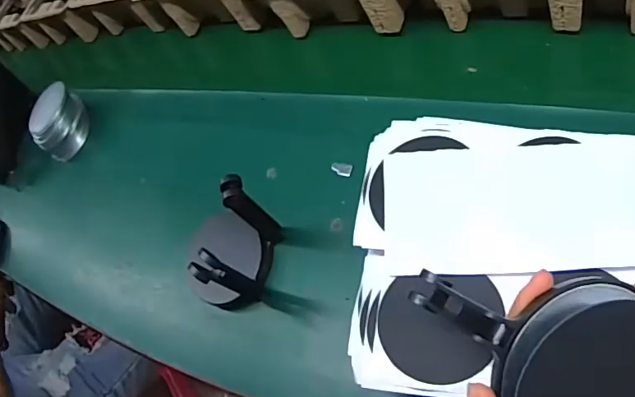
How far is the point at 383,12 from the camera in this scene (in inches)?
22.16

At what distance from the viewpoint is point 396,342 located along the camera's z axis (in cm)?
36.2

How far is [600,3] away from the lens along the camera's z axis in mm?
463

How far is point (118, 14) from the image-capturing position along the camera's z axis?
0.862 meters

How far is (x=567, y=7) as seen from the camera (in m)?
0.463

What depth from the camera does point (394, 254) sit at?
1.272ft

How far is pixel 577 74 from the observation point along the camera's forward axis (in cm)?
49.9

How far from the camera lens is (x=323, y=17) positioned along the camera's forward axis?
656mm
